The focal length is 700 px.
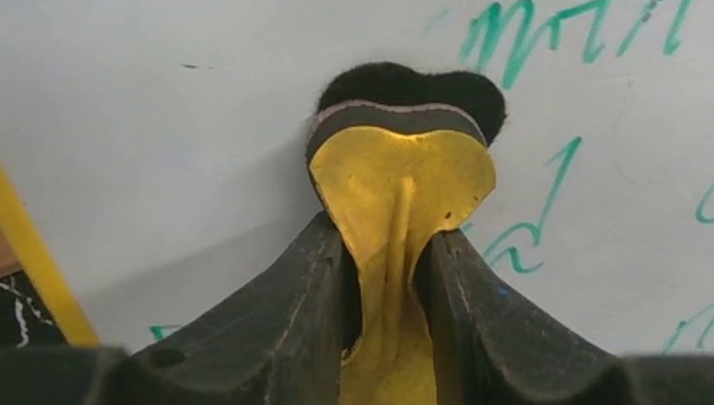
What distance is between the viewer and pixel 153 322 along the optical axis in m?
0.159

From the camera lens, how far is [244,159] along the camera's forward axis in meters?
0.138

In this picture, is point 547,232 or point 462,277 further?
point 547,232

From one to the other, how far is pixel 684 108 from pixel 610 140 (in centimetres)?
1.9

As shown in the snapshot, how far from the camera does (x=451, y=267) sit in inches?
4.41

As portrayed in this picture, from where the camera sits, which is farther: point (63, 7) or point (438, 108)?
point (438, 108)

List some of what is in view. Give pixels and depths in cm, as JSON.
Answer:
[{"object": "yellow eraser", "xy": [398, 179], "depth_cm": 13.0}]

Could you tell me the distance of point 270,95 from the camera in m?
0.130

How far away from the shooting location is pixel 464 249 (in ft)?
0.398

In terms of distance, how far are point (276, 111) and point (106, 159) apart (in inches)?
1.28

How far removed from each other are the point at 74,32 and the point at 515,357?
8.7cm

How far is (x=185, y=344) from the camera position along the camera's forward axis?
3.26 inches

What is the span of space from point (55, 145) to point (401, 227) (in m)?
0.064

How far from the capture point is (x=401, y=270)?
136 mm

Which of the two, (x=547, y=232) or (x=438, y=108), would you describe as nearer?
(x=438, y=108)

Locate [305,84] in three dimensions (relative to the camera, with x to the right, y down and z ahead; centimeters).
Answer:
(-0.9, -2.2, 13.0)

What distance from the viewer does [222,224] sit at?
147 millimetres

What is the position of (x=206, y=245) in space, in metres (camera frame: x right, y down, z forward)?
(-0.031, 0.009, 0.149)
